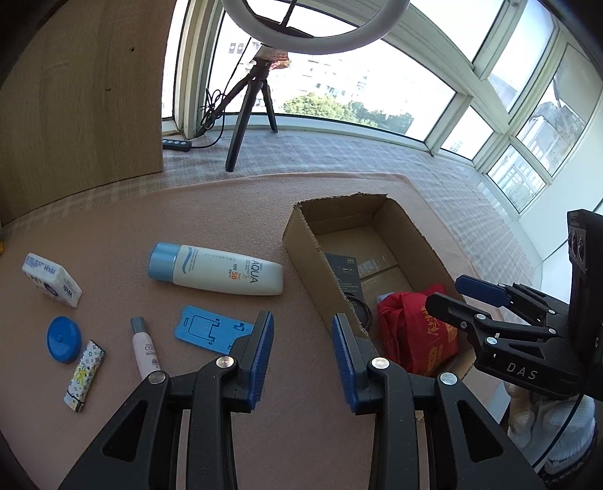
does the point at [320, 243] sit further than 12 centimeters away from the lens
yes
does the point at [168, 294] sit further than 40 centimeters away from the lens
no
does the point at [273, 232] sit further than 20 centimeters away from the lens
yes
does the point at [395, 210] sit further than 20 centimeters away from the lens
yes
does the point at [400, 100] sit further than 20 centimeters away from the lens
yes
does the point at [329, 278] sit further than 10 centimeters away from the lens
yes
